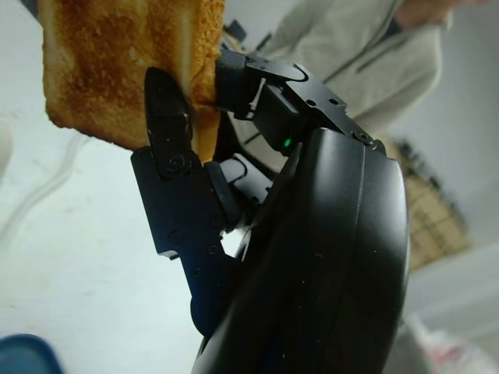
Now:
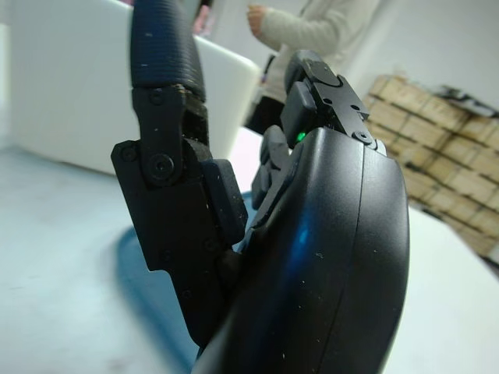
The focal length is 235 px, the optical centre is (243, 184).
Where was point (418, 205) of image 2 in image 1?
hidden
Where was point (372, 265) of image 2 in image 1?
on the gripper
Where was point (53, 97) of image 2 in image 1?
out of view
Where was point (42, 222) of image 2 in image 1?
out of view
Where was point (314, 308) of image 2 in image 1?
on the gripper
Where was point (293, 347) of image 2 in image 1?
on the gripper
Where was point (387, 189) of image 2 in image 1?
on the gripper
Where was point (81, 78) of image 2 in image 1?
out of view
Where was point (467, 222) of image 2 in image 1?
hidden
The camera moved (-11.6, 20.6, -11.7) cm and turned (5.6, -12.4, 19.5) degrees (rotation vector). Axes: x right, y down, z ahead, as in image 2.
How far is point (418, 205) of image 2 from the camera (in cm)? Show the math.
In image 1: hidden, so can't triangulate
Estimated depth ≈ 334.6 cm
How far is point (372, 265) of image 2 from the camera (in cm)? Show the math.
In image 1: it moves with the camera, so can't triangulate
Estimated depth ≈ 6.4 cm
